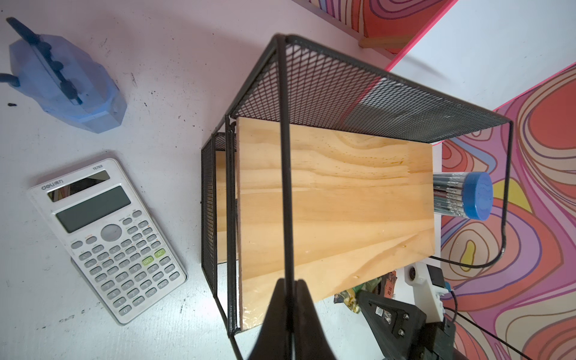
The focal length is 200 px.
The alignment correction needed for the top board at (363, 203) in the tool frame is 79 mm right and 29 mm down.
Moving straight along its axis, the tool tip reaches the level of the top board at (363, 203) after 114 mm.
